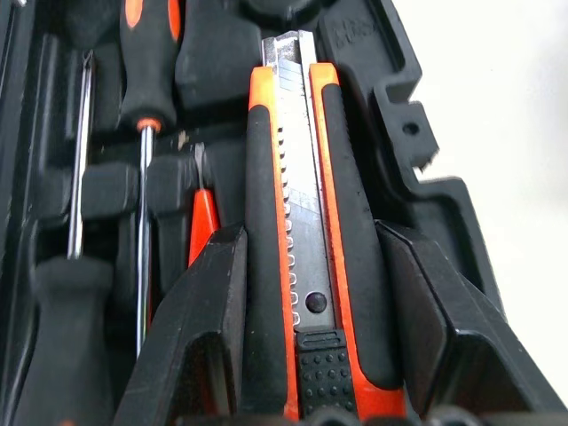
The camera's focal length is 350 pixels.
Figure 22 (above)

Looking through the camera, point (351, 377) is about 7 centimetres away.
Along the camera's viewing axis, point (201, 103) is 13 centimetres out.
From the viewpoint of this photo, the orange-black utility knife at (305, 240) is 9 centimetres away.
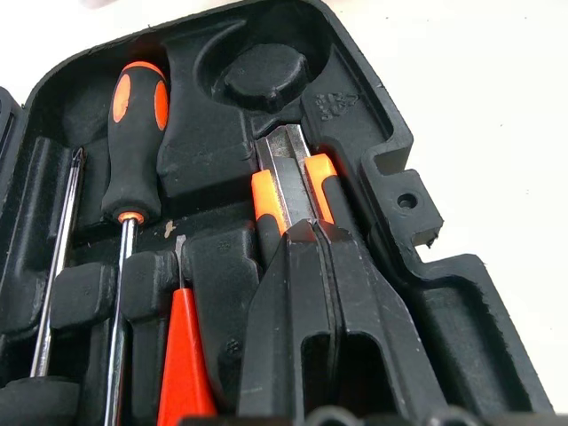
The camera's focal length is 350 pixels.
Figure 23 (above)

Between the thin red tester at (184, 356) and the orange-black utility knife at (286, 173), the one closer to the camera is the thin red tester.
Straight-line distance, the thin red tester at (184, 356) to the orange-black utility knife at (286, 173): 6 centimetres.
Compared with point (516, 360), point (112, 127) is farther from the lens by 6 centimetres.
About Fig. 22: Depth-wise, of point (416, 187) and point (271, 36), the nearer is point (416, 187).
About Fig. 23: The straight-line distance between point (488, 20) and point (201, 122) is 14 centimetres.
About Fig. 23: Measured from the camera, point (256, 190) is 11 centimetres away.
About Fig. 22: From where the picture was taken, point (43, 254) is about 11 centimetres away.
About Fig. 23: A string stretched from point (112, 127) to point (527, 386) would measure 15 centimetres.
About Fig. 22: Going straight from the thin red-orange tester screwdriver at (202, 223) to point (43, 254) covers 5 centimetres.
